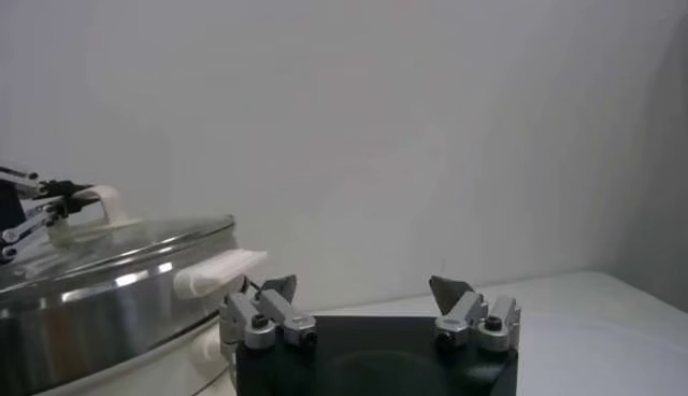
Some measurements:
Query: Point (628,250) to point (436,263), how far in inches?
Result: approx. 12.9 in
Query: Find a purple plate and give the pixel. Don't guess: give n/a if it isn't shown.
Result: n/a
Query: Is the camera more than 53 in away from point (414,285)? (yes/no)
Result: no
